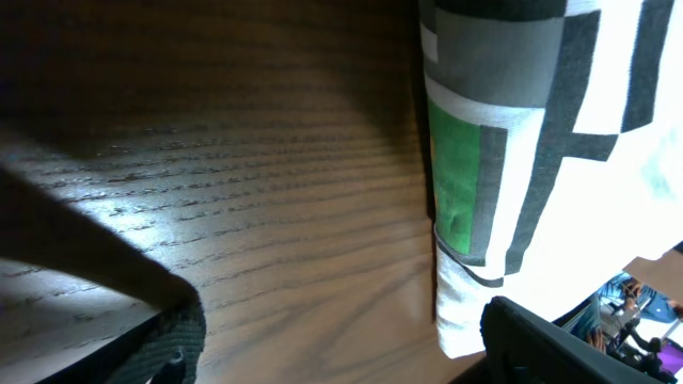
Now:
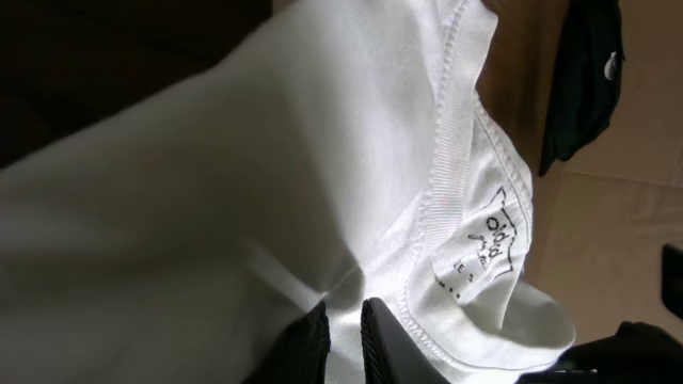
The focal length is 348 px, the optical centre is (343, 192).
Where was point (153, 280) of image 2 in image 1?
out of view
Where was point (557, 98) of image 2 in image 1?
out of view
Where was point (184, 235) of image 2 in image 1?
out of view
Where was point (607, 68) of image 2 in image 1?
out of view
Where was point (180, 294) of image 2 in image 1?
out of view
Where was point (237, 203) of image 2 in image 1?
out of view
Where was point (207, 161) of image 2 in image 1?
out of view
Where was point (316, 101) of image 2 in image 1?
out of view
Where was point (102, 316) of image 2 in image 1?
out of view
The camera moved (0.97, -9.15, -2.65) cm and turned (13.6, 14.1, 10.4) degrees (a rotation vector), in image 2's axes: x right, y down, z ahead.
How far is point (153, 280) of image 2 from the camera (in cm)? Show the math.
In image 1: out of view, so can't triangulate
Depth ≈ 8.1 cm
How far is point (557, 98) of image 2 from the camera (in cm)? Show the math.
In image 1: out of view, so can't triangulate
Depth ≈ 40.1 cm
